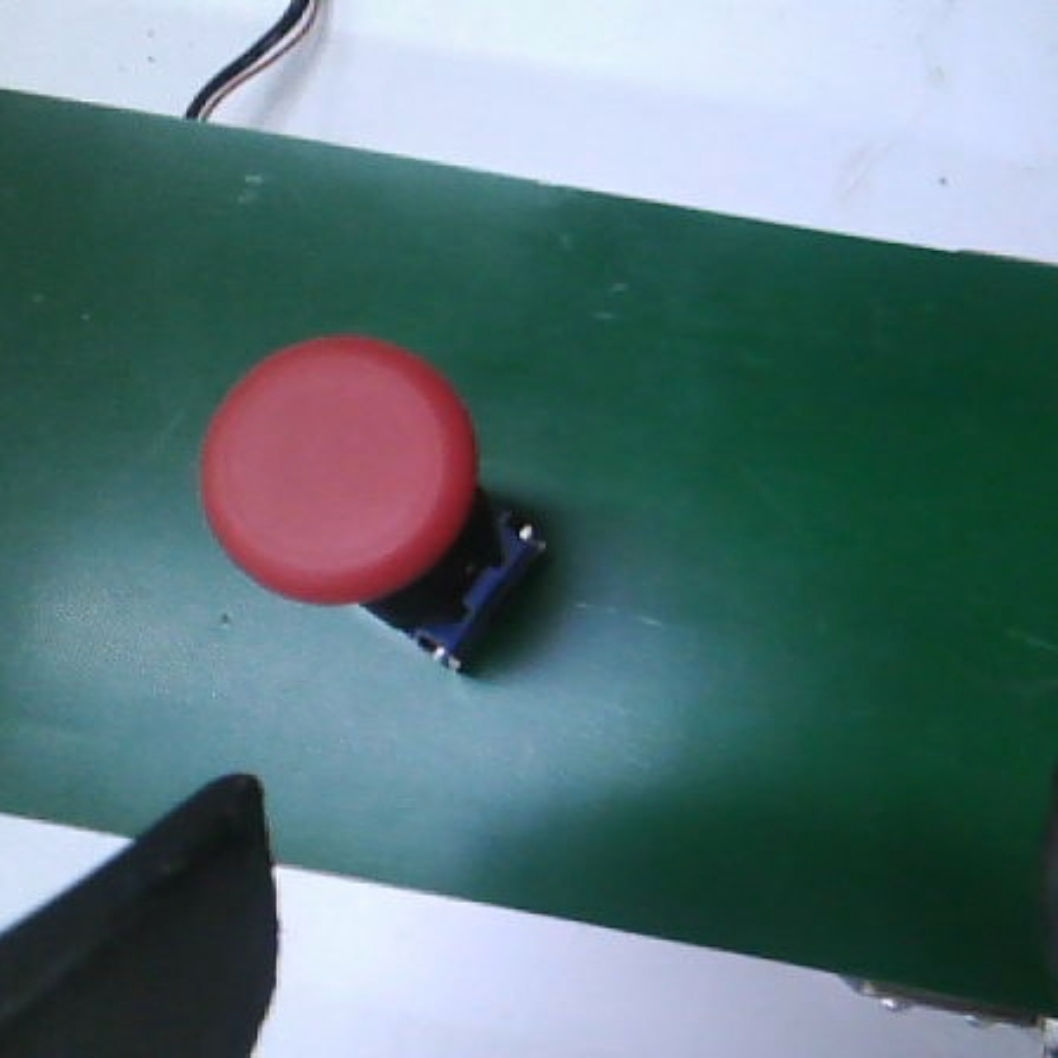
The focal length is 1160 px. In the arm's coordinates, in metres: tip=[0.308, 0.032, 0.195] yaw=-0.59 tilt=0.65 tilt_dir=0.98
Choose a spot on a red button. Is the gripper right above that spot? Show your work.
Red button: at (338, 466)
Where the gripper would land: (683, 870)
Gap right in the picture ≈ -0.042 m
Gap up in the picture ≈ 0.048 m
Picture right, in the arm's axes = (cos(yaw), sin(yaw)) = (cos(-0.59), sin(-0.59)) = (0.831, -0.556)
Picture up, in the arm's axes = (-sin(yaw), cos(yaw)) = (0.556, 0.831)
Move = gap right * picture right + gap up * picture up = -0.042 * (0.831, -0.556) + 0.048 * (0.556, 0.831) = (-0.008, 0.063) m
Goal = tip + move = (0.308, 0.032) + (-0.008, 0.063) = (0.300, 0.095) m
Distance to move = sqrt((-0.008)^2 + 0.063^2) = 0.064 m
Lined up (within 0.02 m)? 0.064 >= 0.02, so no
